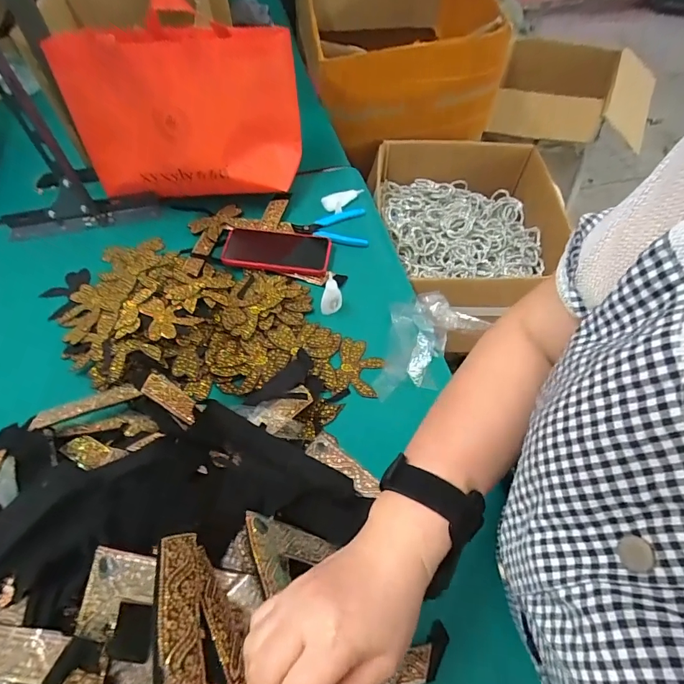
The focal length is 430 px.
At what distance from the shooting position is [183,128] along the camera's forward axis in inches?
24.78

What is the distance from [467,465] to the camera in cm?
29.2

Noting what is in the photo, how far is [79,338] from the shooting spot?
59.0cm

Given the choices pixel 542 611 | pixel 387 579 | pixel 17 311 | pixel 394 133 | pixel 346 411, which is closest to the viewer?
pixel 542 611

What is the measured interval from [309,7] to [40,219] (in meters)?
0.653

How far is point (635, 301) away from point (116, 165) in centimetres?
70.9

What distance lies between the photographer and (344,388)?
1.854ft

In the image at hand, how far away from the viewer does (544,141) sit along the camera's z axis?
1.145 m

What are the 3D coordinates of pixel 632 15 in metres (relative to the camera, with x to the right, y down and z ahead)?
(1.323, -1.488, 1.964)

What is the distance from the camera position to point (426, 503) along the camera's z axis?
27.8 cm

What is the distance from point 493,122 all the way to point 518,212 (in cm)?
24.6

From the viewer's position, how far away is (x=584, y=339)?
0.798 feet

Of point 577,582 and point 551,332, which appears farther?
point 551,332

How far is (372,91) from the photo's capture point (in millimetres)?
871

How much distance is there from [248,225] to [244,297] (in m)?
0.149

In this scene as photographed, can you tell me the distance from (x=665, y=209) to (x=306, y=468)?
35.2cm

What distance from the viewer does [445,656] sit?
41.2 cm

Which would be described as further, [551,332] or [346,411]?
[346,411]

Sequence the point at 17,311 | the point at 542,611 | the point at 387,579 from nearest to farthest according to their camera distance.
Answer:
1. the point at 542,611
2. the point at 387,579
3. the point at 17,311

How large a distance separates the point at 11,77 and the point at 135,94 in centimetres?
13.9

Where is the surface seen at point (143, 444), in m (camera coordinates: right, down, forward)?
(-0.191, 0.099, 0.415)

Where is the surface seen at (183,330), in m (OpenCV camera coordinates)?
(-0.213, -0.015, 0.579)

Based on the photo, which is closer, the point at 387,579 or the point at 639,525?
the point at 639,525
